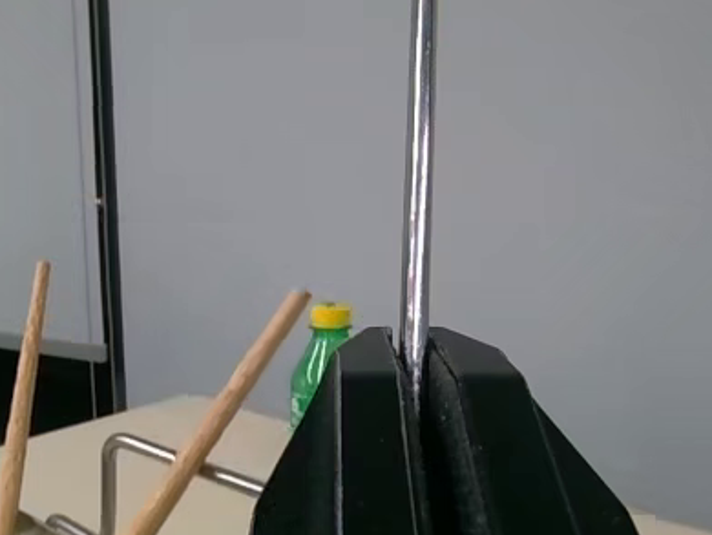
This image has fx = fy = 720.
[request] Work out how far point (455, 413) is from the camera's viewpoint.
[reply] 0.07 m
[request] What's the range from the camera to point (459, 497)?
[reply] 0.07 m
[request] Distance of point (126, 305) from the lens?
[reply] 1.03 m
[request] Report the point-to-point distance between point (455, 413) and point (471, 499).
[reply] 0.01 m
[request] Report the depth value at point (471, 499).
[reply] 0.06 m
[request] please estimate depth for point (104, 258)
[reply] 1.02 m
